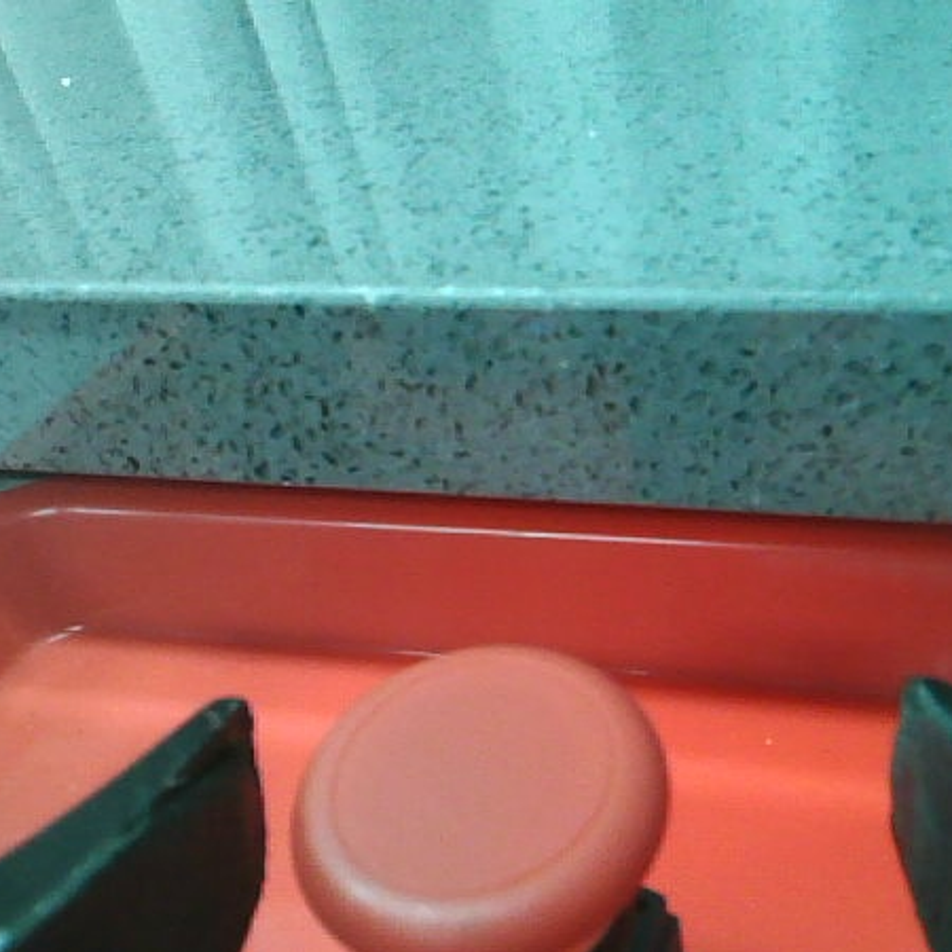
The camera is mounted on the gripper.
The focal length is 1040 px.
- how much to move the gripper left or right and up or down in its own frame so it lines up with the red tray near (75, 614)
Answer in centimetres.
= left 11.8, down 4.3
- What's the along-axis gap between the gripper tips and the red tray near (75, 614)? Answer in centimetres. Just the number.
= 11.8
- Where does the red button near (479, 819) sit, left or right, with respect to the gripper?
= left
